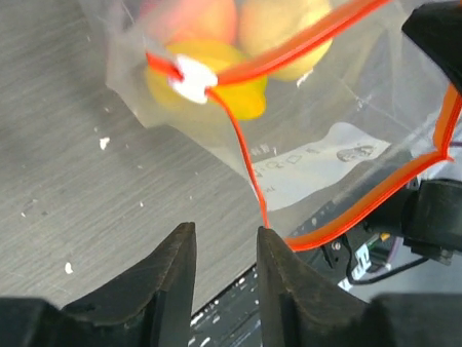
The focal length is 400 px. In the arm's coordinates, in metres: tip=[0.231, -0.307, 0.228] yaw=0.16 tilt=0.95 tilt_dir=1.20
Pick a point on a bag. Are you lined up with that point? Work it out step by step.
Bag: pixel (272, 17)
Where the gripper would land, going straight down: (73, 184)
Offset right in the picture ≈ 0.116 m
Offset up in the picture ≈ 0.125 m
Picture right, in the arm's axes = (cos(yaw), sin(yaw)) = (cos(0.16), sin(0.16)) = (0.987, 0.159)
Picture up, in the arm's axes = (-sin(yaw), cos(yaw)) = (-0.159, 0.987)
Move = offset right × picture right + offset up × picture up = 0.116 × (0.987, 0.159) + 0.125 × (-0.159, 0.987) = (0.095, 0.142) m
Goal = tip + move = (0.231, -0.307) + (0.095, 0.142) = (0.326, -0.165) m
Distance to move = √(0.095² + 0.142²) = 0.171 m
Lined up (within 0.02 m)? 0.171 ≥ 0.02, so no
